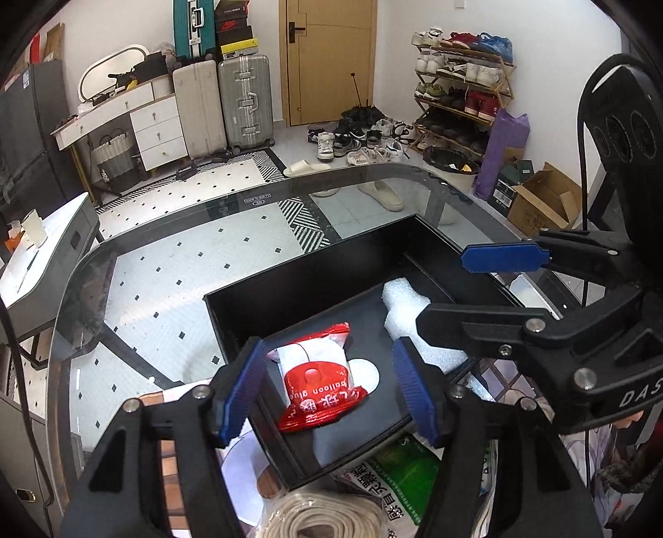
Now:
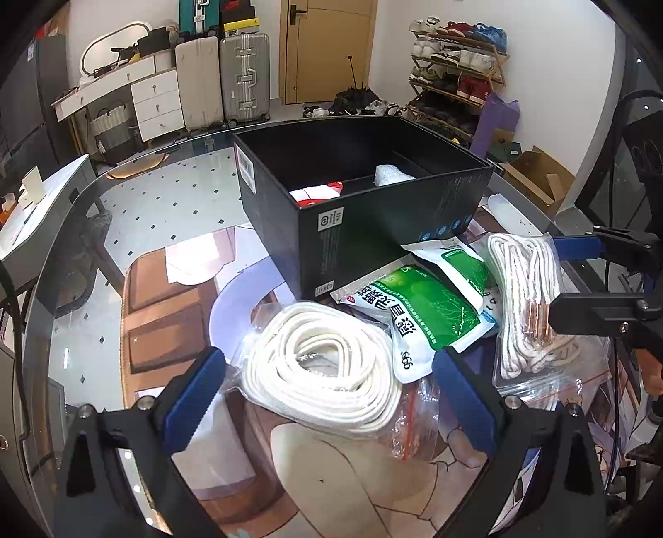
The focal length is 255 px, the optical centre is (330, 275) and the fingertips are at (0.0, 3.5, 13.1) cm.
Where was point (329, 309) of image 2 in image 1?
[326, 498]
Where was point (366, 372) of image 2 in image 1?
out of view
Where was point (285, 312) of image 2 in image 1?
[286, 502]
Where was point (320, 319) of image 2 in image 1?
[318, 507]
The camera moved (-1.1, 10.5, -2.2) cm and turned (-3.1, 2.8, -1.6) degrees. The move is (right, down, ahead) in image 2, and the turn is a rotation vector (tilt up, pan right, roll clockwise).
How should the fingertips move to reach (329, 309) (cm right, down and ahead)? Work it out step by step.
Match in image 1: (326, 498)
Lens distortion: too large to triangulate
Depth by eye ≈ 13.3 cm
Right of the camera = (x − centre x) × depth / focal length = (329 − 330) × 13.3 / 255 = -0.1 cm
Down from the camera = (y − centre y) × depth / focal length = (309 − 275) × 13.3 / 255 = 1.8 cm
From the fingertips = (right, down, depth) − fingertips = (-0.1, 1.8, 13.3) − (0.0, 3.5, 13.1) = (-0.1, -1.7, 0.2) cm
Between the fingers? maybe
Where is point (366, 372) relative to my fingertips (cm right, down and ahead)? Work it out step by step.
Match in image 1: out of view, so can't triangulate
Depth by eye ≈ 11.2 cm
Right of the camera ≈ 1.7 cm
Down from the camera ≈ 4.6 cm
From the fingertips = (right, down, depth) − fingertips = (1.7, 4.6, 11.2) − (0.0, 3.5, 13.1) = (1.7, 1.1, -1.9) cm
Between the fingers? yes
